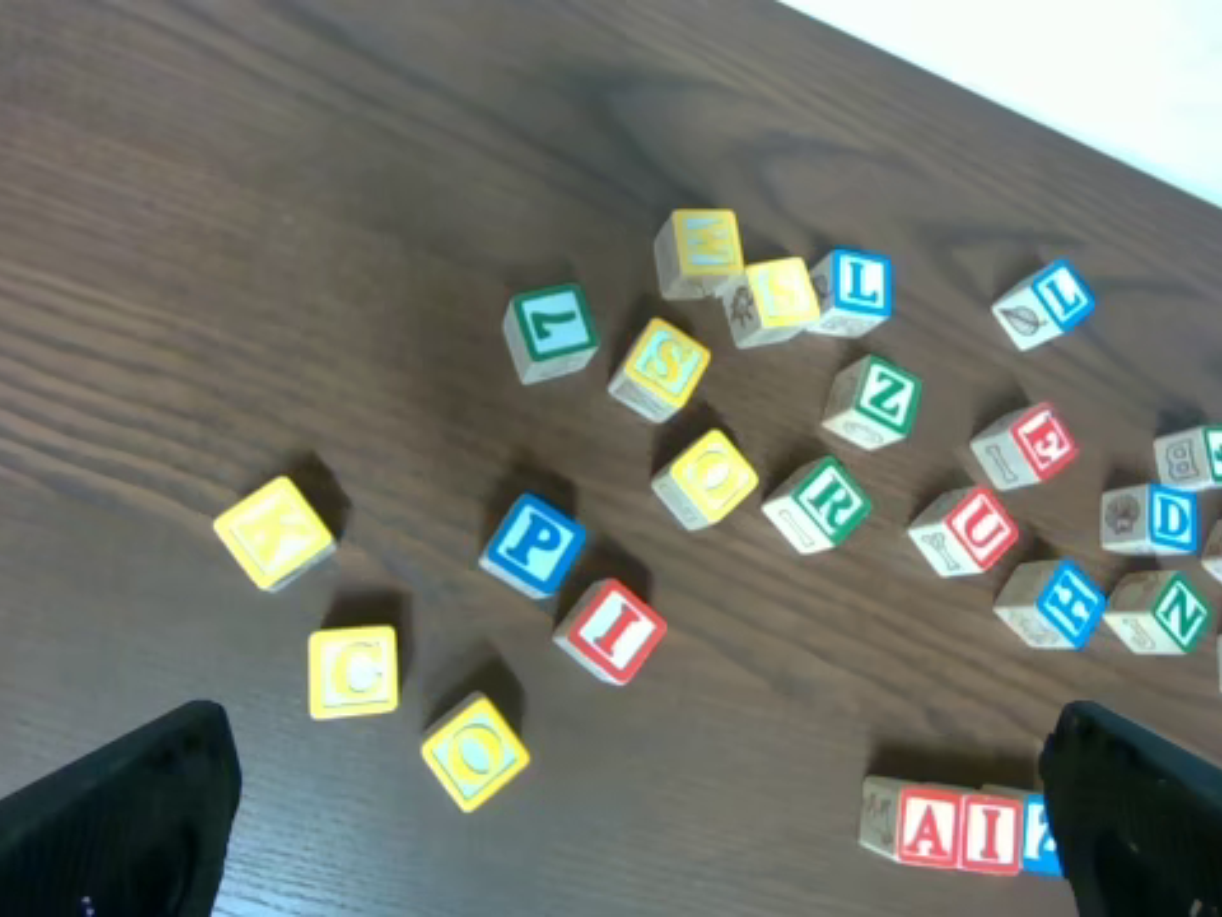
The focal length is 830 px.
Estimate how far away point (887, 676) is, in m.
0.38
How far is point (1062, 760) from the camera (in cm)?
8.7
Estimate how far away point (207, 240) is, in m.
0.34
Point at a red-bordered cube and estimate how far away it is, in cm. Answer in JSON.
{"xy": [612, 627], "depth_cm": 32.0}
